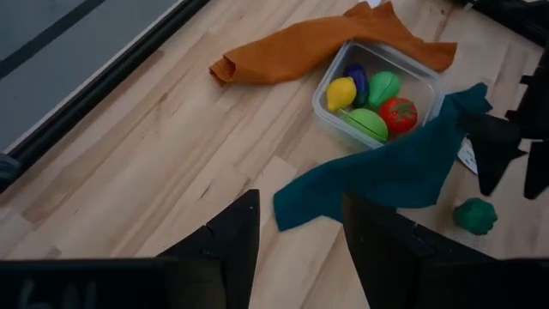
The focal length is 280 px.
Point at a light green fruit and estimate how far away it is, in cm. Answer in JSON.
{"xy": [383, 81], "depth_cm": 43.5}
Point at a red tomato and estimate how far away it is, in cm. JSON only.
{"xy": [397, 112], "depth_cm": 41.5}
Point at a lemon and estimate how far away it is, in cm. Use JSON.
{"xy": [341, 88], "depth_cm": 42.3}
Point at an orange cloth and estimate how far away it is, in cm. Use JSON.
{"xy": [273, 60], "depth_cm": 45.9}
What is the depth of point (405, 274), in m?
0.064
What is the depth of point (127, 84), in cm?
41.7
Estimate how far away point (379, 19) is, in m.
0.524
